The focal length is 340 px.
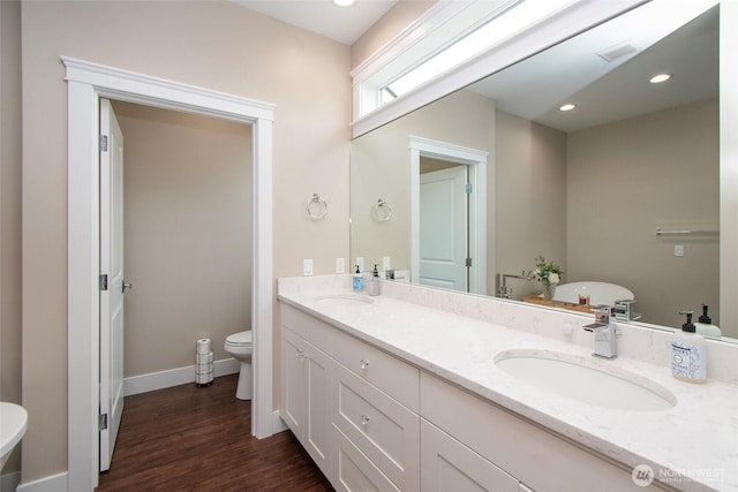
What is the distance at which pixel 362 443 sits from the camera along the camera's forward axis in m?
1.36

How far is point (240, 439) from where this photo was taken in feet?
7.02

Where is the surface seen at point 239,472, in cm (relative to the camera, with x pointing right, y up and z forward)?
(-71, -124, 183)

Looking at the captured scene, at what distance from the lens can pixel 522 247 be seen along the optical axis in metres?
1.51

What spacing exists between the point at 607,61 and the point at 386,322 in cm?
131

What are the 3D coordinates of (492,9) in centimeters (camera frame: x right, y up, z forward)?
(55, 105, 150)

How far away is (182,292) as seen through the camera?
3002mm

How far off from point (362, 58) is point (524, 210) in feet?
5.41

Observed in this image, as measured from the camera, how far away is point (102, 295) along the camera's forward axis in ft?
5.93

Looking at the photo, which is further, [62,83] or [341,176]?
[341,176]

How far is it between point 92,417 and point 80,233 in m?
0.94

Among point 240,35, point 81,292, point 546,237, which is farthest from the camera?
point 240,35

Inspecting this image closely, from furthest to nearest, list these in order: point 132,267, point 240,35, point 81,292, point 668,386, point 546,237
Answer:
point 132,267 → point 240,35 → point 81,292 → point 546,237 → point 668,386

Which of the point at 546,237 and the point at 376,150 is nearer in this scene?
the point at 546,237

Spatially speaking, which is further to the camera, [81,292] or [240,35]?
[240,35]

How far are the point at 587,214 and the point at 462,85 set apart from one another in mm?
866

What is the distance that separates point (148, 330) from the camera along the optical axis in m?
2.85

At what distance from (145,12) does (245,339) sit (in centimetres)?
223

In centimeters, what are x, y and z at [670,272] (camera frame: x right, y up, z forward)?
(95, -8, 106)

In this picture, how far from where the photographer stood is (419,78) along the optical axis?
6.93 feet

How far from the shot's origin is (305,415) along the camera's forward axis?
6.13 feet

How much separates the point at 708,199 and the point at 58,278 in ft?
8.58

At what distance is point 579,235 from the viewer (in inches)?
51.2
